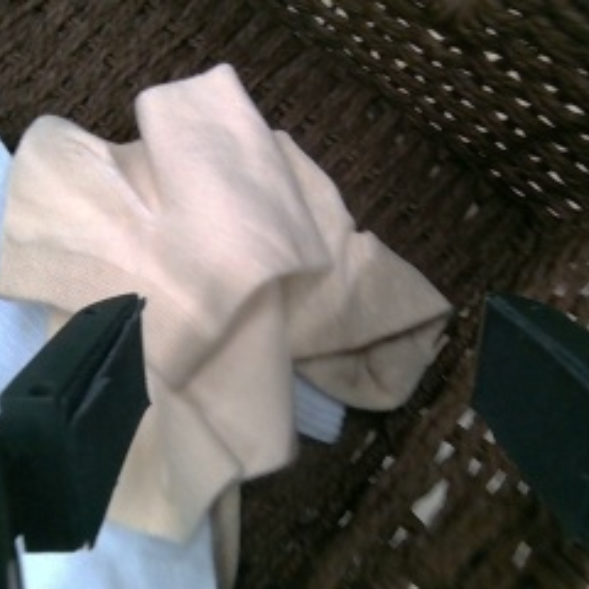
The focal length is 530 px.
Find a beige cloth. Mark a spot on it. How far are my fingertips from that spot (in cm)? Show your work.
Where the fingertips would meet: pixel (305, 330), depth ≈ 11.4 cm
Beige cloth: pixel (192, 217), depth ≈ 15.6 cm
Ahead = object depth − fingertip depth = 15.6 − 11.4 = 4.2 cm
Right of the fingertips ≈ -2.9 cm
Down from the fingertips ≈ -3.0 cm
Straight-line distance = √(ahead² + right² + down²) = √(4.2² + (-2.9)² + (-3.0)²) = 5.9 cm
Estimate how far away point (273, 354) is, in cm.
16.3
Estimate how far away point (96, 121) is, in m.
0.211
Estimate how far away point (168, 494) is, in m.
0.161
